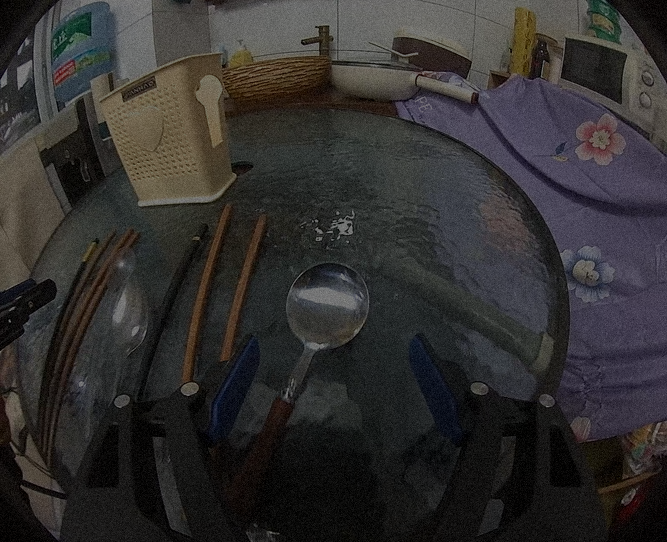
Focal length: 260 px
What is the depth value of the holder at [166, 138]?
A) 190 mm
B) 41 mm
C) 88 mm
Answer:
A
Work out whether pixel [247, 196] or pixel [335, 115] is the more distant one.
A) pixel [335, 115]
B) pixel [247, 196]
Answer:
A
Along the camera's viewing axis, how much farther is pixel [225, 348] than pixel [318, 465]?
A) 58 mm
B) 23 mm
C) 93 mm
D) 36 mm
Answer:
D
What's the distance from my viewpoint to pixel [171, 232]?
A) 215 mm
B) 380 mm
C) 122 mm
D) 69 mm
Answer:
A
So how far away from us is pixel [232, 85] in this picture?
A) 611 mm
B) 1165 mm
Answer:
A
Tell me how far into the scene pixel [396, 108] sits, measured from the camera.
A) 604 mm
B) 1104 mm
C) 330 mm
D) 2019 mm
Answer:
A
